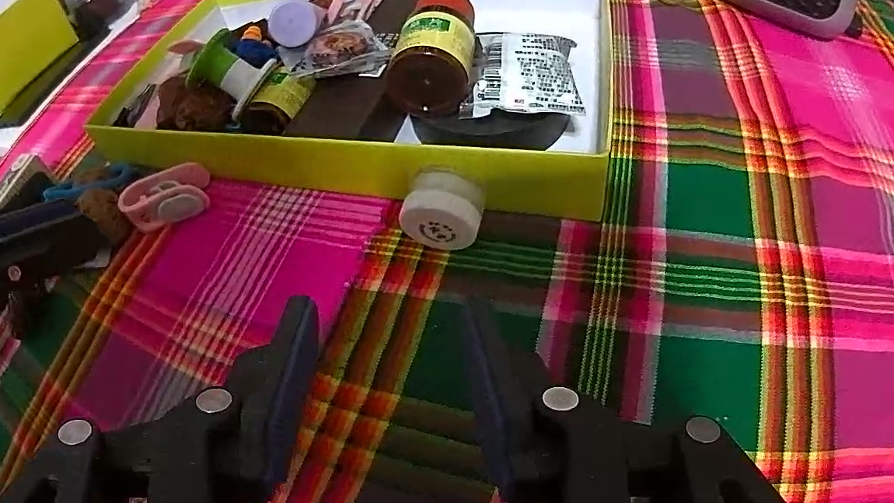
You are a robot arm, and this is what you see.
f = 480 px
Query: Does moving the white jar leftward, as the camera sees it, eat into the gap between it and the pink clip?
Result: yes
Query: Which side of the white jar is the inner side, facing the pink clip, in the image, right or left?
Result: left
